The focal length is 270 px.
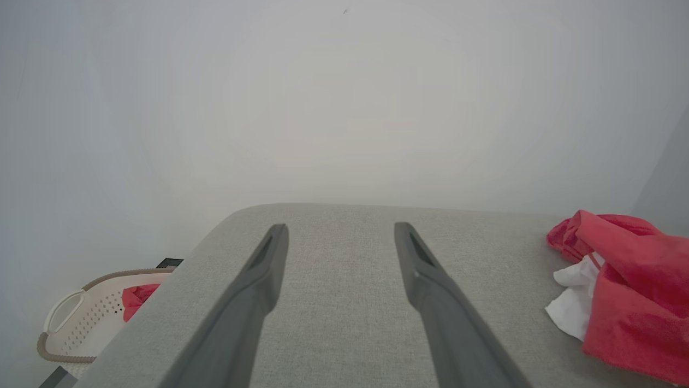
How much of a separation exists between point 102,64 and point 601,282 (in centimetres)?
93.4

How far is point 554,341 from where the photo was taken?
24.7 cm

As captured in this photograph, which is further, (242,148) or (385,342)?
(242,148)

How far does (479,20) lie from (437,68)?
108mm

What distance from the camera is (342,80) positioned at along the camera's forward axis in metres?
0.559

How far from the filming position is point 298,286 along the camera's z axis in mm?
324

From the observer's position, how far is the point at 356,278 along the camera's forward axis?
32.7 centimetres

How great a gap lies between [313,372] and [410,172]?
0.504 meters

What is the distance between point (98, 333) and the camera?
0.600 m

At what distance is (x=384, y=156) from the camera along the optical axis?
64.1 cm

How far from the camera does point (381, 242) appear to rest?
0.386 metres

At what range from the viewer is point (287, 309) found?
0.297m

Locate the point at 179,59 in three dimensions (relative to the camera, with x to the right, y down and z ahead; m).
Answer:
(-0.354, -0.289, 0.563)

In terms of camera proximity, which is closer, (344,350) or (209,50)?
(344,350)

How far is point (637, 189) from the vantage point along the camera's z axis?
0.633m

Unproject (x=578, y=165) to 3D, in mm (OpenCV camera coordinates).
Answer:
(557, -68, 618)

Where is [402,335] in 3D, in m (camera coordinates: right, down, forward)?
(0.056, 0.137, 0.262)

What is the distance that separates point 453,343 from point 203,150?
2.447ft

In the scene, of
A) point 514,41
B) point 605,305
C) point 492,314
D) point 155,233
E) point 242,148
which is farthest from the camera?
point 155,233

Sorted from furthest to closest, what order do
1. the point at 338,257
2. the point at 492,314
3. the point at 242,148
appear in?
the point at 242,148
the point at 338,257
the point at 492,314

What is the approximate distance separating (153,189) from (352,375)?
79.4cm

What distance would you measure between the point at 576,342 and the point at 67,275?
91.0 cm
